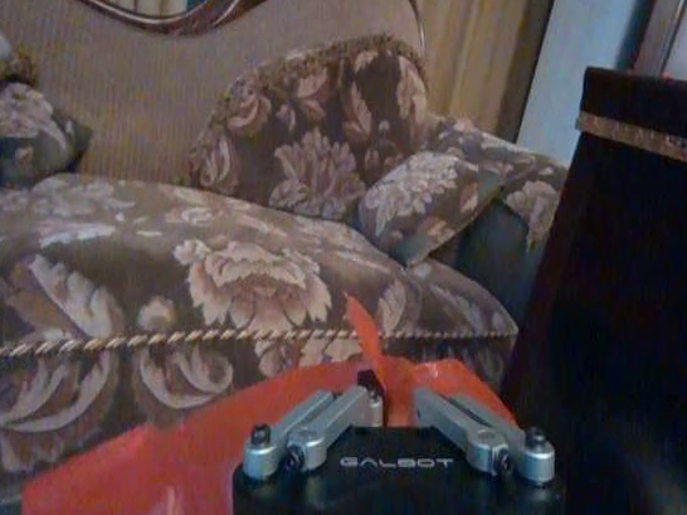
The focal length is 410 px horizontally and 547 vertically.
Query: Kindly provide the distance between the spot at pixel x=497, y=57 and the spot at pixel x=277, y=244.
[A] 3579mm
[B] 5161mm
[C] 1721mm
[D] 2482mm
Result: [D] 2482mm
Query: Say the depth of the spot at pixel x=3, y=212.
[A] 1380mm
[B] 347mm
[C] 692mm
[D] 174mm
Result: [C] 692mm
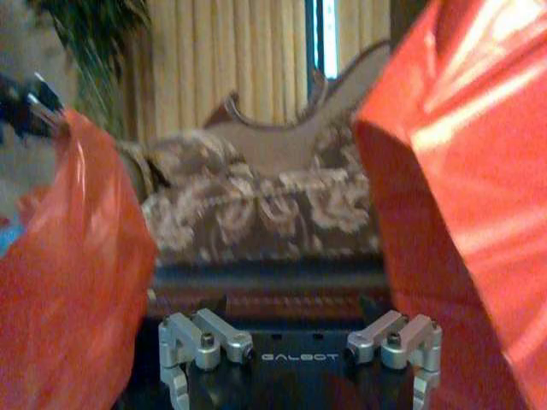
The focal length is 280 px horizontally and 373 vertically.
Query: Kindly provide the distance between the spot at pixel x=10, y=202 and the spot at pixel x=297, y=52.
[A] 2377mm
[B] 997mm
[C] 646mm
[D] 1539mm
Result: [A] 2377mm
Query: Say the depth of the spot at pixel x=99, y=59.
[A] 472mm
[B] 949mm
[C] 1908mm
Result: [C] 1908mm
